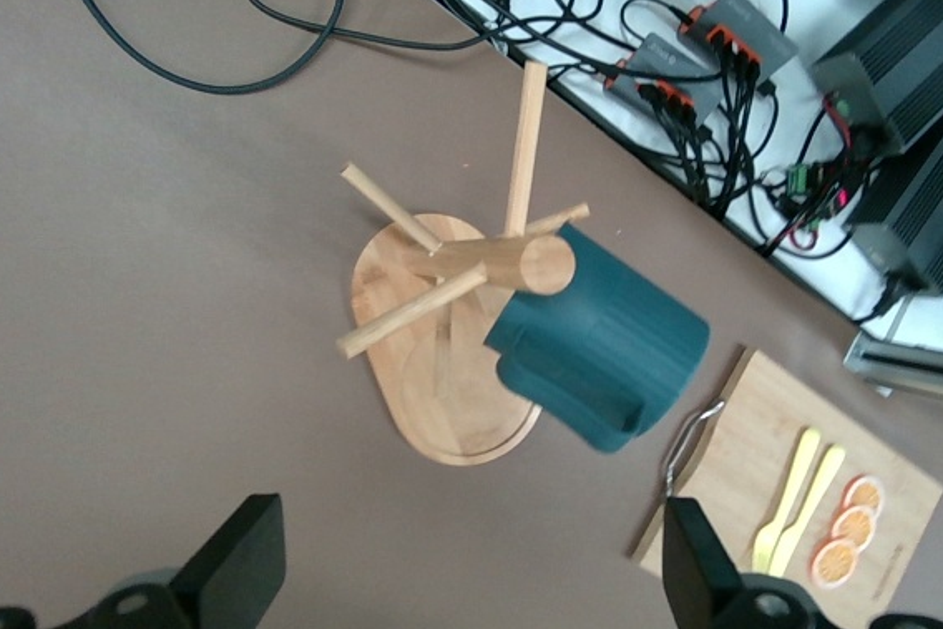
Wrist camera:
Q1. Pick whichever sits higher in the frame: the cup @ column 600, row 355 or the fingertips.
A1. The cup @ column 600, row 355

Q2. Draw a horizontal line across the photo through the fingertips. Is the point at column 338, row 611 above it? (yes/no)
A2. No

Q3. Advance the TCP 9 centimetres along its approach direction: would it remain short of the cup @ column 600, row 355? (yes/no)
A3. Yes

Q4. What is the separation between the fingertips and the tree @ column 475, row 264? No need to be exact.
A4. 7 inches

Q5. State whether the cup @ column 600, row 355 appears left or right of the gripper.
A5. Right

